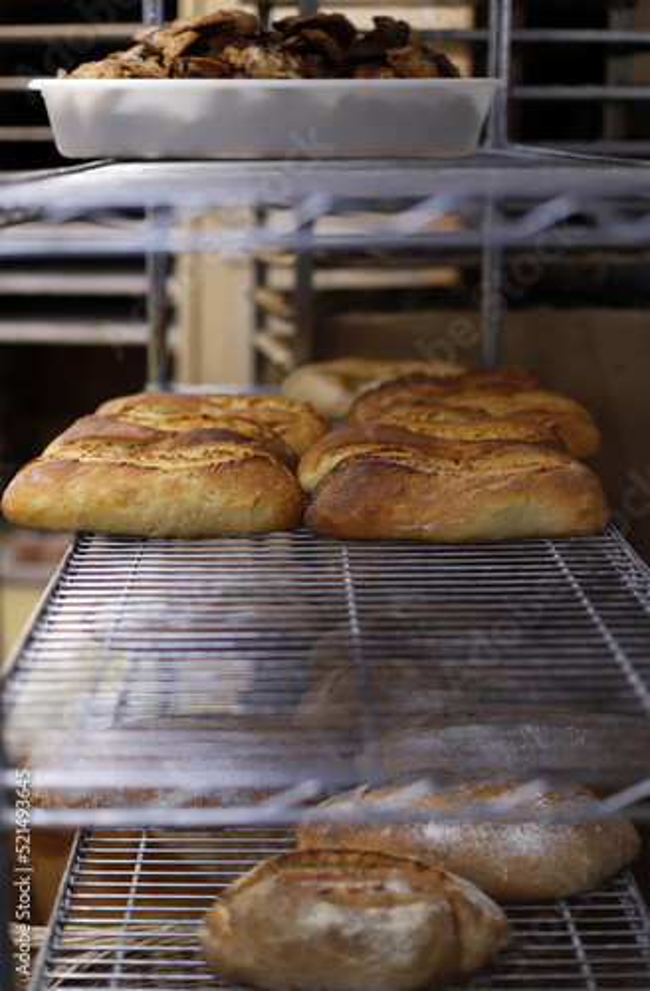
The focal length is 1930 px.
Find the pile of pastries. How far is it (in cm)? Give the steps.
Position in the image: (272, 50)
Opposite edges: (58, 74), (442, 54)
Apparent span = √((442 − 58)² + (74 − 54)²) = 385 px
Physical span ≈ 35.5 cm
Depth = focal length × physical span ÷ apparent span = 1930 × 35.5 ÷ 385 = 178.0 cm
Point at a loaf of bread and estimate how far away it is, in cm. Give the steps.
Position in the image: (478, 835)
Opposite edges: (304, 819), (637, 851)
Apparent span = √((637 − 304)² + (851 − 819)²) = 335 px
Physical span ≈ 26.8 cm
Depth = focal length × physical span ÷ apparent span = 1930 × 26.8 ÷ 335 = 154.4 cm
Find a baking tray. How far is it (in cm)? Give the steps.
Position in the image: (268, 115)
Opposite edges: (50, 115), (482, 115)
Apparent span = 482 − 50 = 432 px
Physical span ≈ 37.0 cm
Depth = focal length × physical span ÷ apparent span = 1930 × 37.0 ÷ 432 = 165.3 cm
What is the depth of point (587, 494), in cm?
173.2
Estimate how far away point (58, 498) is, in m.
1.72
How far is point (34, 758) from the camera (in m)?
1.67
